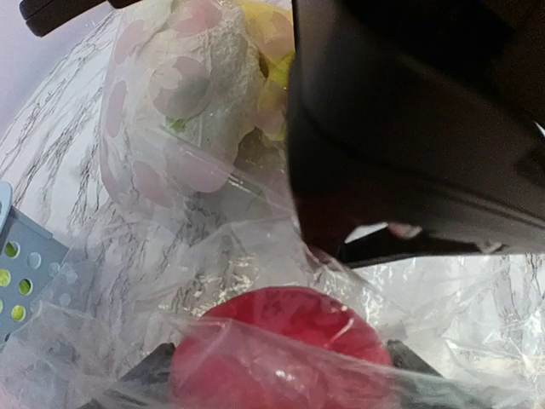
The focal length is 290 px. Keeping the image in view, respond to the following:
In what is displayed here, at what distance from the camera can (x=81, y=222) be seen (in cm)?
18.6

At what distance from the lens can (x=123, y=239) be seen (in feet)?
0.564

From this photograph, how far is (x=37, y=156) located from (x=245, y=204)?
270mm

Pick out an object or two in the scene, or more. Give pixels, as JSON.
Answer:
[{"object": "white cauliflower", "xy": [183, 84]}, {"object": "red apple", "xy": [281, 341]}]

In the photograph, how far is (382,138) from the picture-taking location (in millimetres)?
25

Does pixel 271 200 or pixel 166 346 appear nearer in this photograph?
pixel 166 346

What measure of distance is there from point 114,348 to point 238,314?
0.380 ft

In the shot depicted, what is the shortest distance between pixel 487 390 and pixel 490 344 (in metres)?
0.024

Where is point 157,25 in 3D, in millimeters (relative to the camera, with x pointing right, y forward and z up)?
(-60, 116, 93)

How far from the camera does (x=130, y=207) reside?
0.598 feet

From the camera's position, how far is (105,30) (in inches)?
15.24

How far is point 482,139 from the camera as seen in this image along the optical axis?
24 mm

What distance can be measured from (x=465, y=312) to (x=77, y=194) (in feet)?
0.926

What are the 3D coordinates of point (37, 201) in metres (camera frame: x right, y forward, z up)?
(-0.230, 0.209, 0.009)

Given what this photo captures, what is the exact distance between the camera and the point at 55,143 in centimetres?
24.5

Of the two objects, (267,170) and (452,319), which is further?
(267,170)

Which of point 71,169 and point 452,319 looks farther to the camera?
point 71,169

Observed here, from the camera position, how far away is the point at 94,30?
1.339 feet
